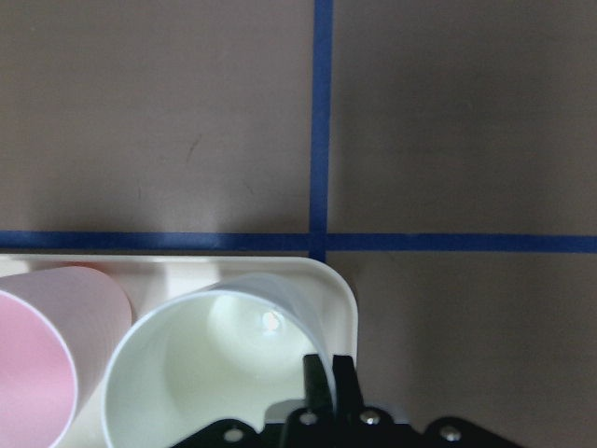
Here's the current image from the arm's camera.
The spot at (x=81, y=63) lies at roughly 23 centimeters from the camera.
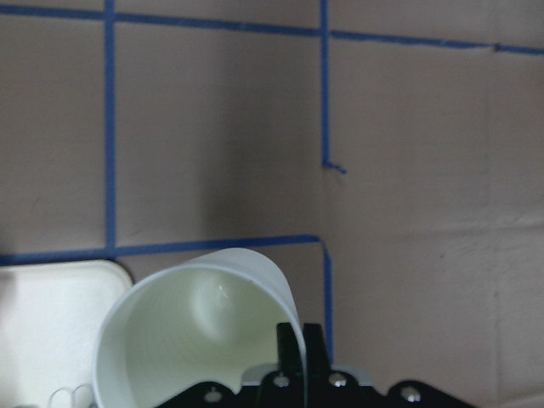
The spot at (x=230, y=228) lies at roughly 43 centimeters from the camera.
